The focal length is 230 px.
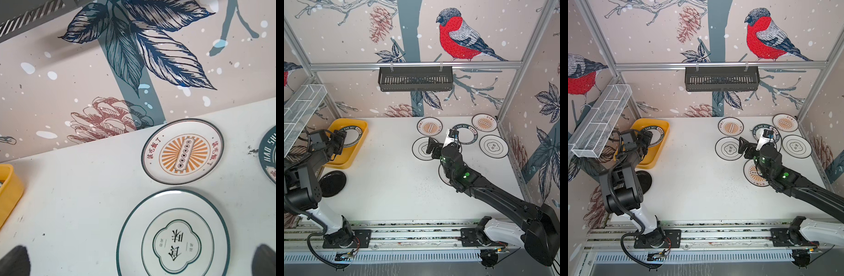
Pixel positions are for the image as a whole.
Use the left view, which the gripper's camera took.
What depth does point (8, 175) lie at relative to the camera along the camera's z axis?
562mm

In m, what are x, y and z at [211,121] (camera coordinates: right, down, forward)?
(0.176, -0.039, 0.538)

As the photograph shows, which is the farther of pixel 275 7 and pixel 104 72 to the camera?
pixel 104 72

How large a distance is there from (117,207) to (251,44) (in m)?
0.426

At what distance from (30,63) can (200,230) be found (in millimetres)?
517

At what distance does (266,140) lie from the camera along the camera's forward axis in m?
0.422

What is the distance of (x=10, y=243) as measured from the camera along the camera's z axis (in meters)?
0.509

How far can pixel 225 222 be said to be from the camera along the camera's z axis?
36.8 centimetres

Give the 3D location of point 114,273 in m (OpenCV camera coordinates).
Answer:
(-0.039, 0.206, 0.382)

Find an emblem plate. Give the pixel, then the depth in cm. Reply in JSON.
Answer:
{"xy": [172, 253], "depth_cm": 36.5}

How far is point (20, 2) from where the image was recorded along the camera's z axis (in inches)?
12.01

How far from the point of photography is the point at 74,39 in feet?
1.664

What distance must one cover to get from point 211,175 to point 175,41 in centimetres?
27.5

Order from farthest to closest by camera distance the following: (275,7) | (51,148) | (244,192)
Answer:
(51,148) → (275,7) → (244,192)

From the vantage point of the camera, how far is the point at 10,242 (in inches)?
20.12

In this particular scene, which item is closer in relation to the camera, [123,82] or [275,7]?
[275,7]

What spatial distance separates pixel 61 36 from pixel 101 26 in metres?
0.098

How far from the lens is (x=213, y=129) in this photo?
49.1cm
